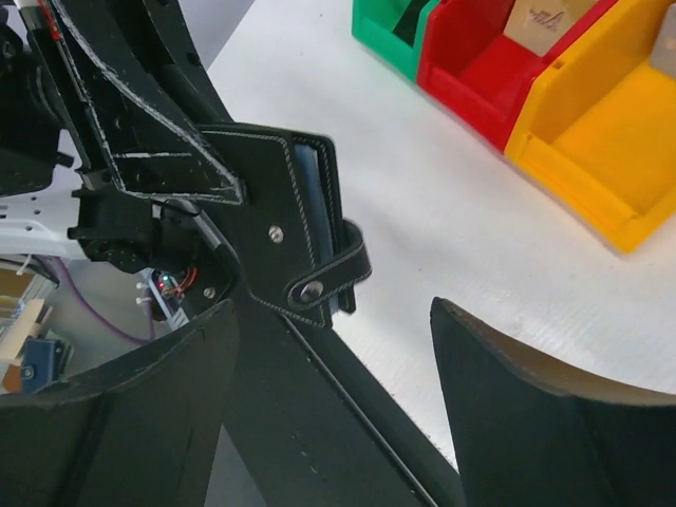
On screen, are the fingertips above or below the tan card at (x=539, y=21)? below
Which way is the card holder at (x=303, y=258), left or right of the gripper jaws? left
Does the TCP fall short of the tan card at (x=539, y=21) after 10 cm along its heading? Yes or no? yes
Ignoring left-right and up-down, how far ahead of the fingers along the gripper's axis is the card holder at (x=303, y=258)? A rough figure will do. ~4 cm
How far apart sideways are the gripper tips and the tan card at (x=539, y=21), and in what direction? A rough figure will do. 17 cm to the right
